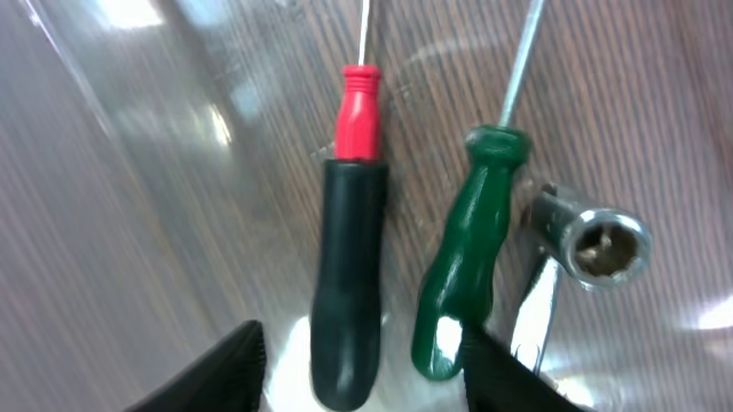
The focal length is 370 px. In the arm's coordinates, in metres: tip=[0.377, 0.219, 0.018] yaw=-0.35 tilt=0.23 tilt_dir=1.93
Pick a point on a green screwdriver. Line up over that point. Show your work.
Green screwdriver: at (464, 287)
Spot straight below the gripper: (362, 341)
Gap right in the image ≈ 0.025 m
Gap up in the image ≈ 0.013 m
Image right, in the arm's axes = (cos(yaw), sin(yaw)) = (cos(-0.35), sin(-0.35)) = (0.939, -0.343)
Image up, in the arm's axes = (-sin(yaw), cos(yaw)) = (0.343, 0.939)
Move = gap right * image right + gap up * image up = 0.025 * (0.939, -0.343) + 0.013 * (0.343, 0.939) = (0.028, 0.004) m
Target = tip + move = (0.377, 0.219) + (0.028, 0.004) = (0.405, 0.223) m
Length of the move = sqrt(0.028^2 + 0.004^2) = 0.028 m
Already lined up (within 0.02 m)? 0.028 >= 0.02, so no
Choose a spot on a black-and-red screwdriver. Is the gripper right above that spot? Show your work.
Black-and-red screwdriver: at (349, 275)
Spot straight below the gripper: (362, 341)
Gap right in the image ≈ -0.003 m
Gap up in the image ≈ 0.018 m
Image right, in the arm's axes = (cos(yaw), sin(yaw)) = (cos(-0.35), sin(-0.35)) = (0.939, -0.343)
Image up, in the arm's axes = (-sin(yaw), cos(yaw)) = (0.343, 0.939)
Move = gap right * image right + gap up * image up = -0.003 * (0.939, -0.343) + 0.018 * (0.343, 0.939) = (0.003, 0.018) m
Target = tip + move = (0.377, 0.219) + (0.003, 0.018) = (0.380, 0.237) m
Length of the move = sqrt(0.003^2 + 0.018^2) = 0.018 m
Lined up (within 0.02 m)? 0.018 < 0.02, so yes
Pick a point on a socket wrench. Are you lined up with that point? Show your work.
Socket wrench: at (590, 242)
Spot straight below the gripper: (362, 341)
Gap right in the image ≈ 0.047 m
Gap up in the image ≈ 0.032 m
Image right, in the arm's axes = (cos(yaw), sin(yaw)) = (cos(-0.35), sin(-0.35)) = (0.939, -0.343)
Image up, in the arm's axes = (-sin(yaw), cos(yaw)) = (0.343, 0.939)
Move = gap right * image right + gap up * image up = 0.047 * (0.939, -0.343) + 0.032 * (0.343, 0.939) = (0.055, 0.014) m
Target = tip + move = (0.377, 0.219) + (0.055, 0.014) = (0.432, 0.233) m
Length of the move = sqrt(0.055^2 + 0.014^2) = 0.057 m
Lined up (within 0.02 m)? 0.057 >= 0.02, so no
